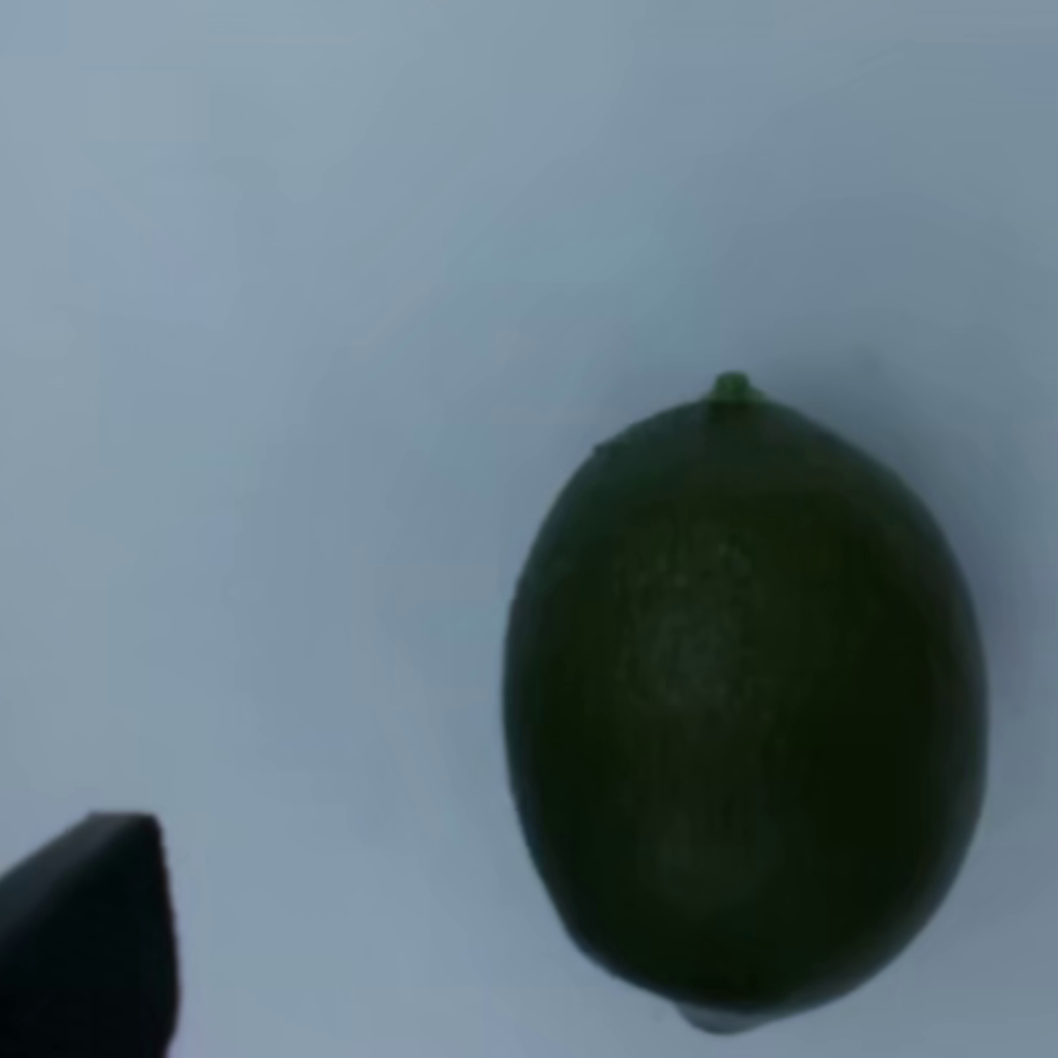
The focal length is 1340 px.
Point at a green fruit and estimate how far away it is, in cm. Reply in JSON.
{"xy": [748, 673], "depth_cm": 13.7}
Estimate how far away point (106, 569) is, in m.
0.20
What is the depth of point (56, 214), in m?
0.19
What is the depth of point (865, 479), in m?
0.15
